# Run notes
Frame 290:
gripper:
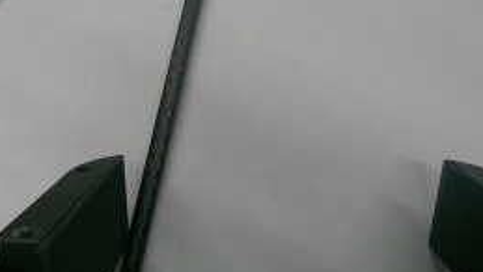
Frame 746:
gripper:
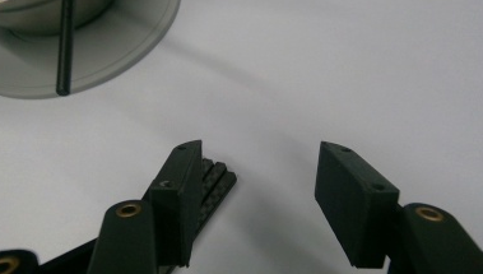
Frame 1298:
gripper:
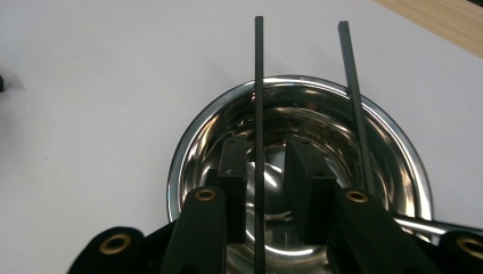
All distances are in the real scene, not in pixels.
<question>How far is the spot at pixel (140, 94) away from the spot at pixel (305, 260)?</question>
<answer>around 0.189 m</answer>
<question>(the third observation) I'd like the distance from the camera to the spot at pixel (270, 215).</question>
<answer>around 0.162 m</answer>
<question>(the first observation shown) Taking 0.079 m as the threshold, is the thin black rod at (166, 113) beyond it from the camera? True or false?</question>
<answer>true</answer>
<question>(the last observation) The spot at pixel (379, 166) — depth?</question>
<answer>around 0.147 m</answer>
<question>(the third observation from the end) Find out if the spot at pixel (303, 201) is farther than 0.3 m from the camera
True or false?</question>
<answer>false</answer>
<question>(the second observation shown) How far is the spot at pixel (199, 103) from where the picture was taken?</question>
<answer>around 0.158 m</answer>
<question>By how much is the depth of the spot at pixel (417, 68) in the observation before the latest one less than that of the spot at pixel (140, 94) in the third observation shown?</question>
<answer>0.060 m</answer>
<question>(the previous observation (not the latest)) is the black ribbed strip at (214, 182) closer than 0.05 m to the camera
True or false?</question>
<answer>false</answer>
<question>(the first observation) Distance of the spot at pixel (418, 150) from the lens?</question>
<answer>around 0.116 m</answer>
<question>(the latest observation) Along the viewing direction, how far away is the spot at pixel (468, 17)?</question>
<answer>around 0.268 m</answer>
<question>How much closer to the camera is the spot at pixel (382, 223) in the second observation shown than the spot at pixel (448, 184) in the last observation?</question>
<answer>0.109 m</answer>
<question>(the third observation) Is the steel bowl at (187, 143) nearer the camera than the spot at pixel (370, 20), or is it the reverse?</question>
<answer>the steel bowl at (187, 143)</answer>
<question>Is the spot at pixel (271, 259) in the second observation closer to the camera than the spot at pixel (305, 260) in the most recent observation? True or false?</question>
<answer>true</answer>
